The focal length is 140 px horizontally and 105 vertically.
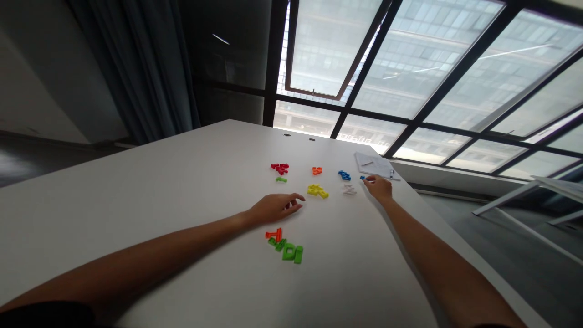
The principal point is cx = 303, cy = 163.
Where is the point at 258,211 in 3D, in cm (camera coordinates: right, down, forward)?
(-10.9, 15.6, 34.8)

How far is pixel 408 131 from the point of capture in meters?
1.671

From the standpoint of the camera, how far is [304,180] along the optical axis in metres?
0.585

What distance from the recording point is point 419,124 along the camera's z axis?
1.628 meters

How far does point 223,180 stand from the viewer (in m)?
0.666

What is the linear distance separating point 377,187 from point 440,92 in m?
1.771

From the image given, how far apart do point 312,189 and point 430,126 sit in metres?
1.947

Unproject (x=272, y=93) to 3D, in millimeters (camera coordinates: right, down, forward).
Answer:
(-323, -977, 1498)

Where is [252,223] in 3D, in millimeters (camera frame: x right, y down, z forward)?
(-118, 185, 333)

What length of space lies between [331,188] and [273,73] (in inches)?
64.14

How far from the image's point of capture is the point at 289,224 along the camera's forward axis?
36.9cm

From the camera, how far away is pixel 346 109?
148.1 centimetres

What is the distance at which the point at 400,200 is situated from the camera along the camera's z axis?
1.918ft

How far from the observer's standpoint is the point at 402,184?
696 millimetres

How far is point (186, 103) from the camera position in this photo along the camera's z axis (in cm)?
145.6

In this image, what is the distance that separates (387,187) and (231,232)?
0.498 m

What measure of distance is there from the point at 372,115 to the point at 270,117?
1.133m

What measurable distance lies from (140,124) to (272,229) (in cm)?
228.1
